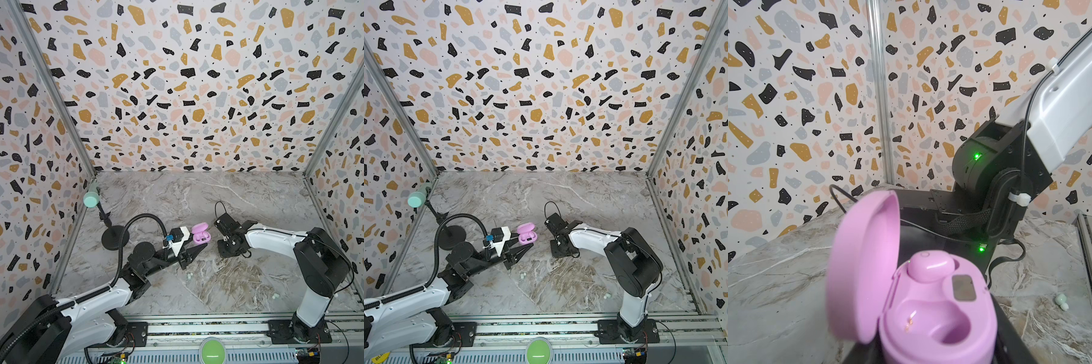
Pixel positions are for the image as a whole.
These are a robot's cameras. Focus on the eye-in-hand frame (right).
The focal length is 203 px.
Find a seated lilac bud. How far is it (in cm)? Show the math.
Pixel: (929, 266)
Endpoints: (907, 268), (954, 264)
Span in pixels = sqrt((954 - 907)^2 + (268 - 264)^2) = 47 px
Actual span: about 2.0 cm
Distance = focal length * actual span / span in pixels = 203 * 2.0 / 47 = 8.6 cm
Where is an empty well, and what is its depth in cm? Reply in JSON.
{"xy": [934, 324], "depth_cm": 6.7}
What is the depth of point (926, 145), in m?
0.808
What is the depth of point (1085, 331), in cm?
32.2
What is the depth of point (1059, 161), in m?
0.173
